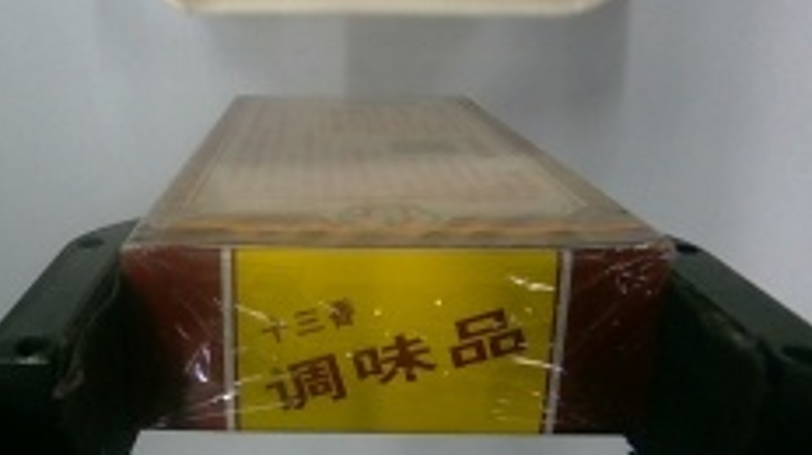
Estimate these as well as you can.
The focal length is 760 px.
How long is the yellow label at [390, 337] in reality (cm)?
I'd say 3.5 cm.
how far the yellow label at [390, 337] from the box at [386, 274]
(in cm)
0.7 cm or so.
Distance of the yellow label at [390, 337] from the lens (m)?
It's 0.083 m away.
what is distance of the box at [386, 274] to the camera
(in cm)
The box at [386, 274] sits about 8.1 cm away.
